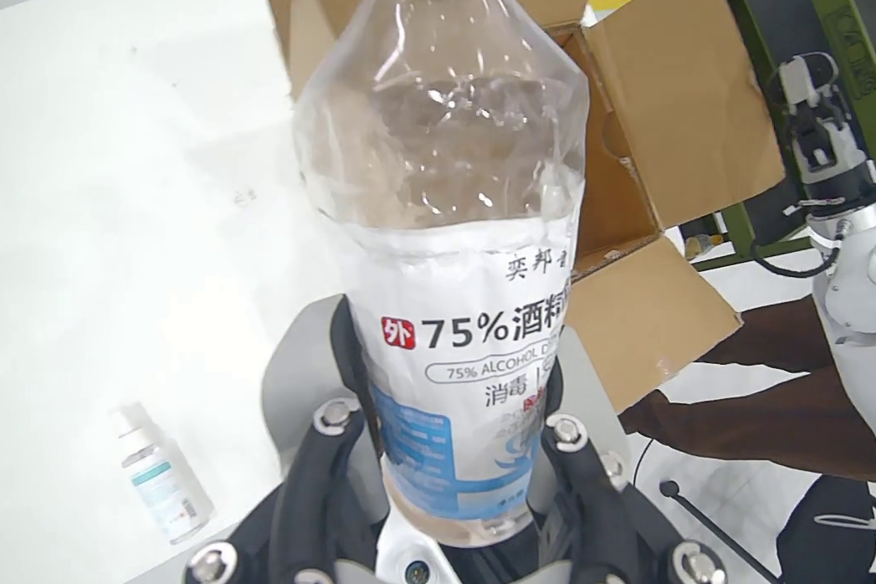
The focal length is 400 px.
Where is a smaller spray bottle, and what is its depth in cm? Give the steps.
Location: (176, 501)
Edge pixels: (116, 408), (196, 532)
Size in the image = √((196 - 116)² + (532 - 408)²) = 148 px
True size ≈ 14.6 cm
Distance = focal length × true size / size in the image = 400 × 14.6 / 148 = 39.5 cm
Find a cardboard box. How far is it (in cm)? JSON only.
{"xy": [683, 142], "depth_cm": 39.6}
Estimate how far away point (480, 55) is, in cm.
6.9
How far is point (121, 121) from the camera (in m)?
0.392
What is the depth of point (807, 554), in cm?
107.7
